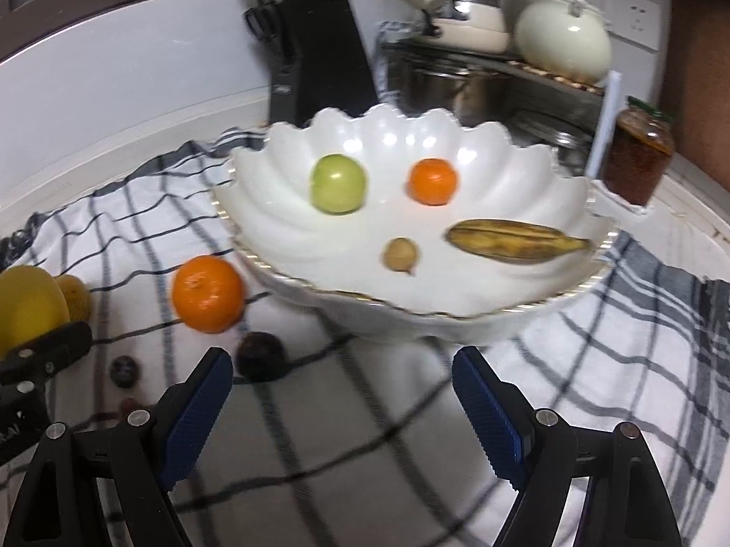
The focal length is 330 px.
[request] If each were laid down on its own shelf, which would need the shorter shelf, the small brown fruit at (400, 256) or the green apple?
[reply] The small brown fruit
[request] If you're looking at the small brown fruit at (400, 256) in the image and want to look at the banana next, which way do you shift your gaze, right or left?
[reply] Right
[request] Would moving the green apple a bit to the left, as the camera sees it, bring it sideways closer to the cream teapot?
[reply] No
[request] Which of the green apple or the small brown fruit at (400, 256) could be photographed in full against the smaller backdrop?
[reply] The small brown fruit
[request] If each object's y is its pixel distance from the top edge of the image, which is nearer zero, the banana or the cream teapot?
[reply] The cream teapot
